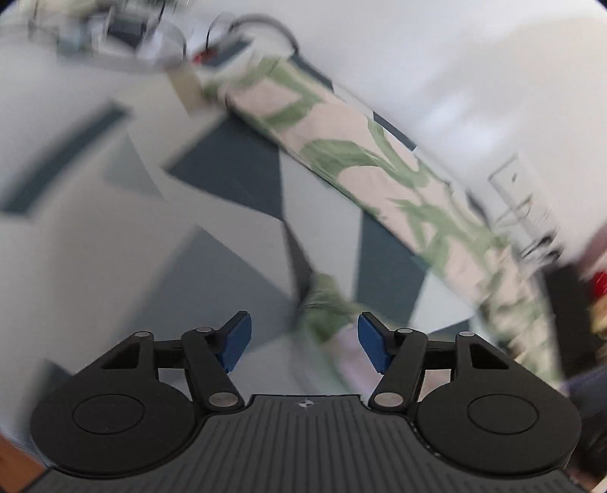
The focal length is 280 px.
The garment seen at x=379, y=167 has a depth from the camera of 14.2 in.
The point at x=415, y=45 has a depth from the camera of 14.2 in.
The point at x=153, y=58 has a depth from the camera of 9.8 in.
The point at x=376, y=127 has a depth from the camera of 16.4 in.
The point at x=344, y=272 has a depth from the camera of 9.7 in.
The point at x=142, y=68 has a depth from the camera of 8.5 in.
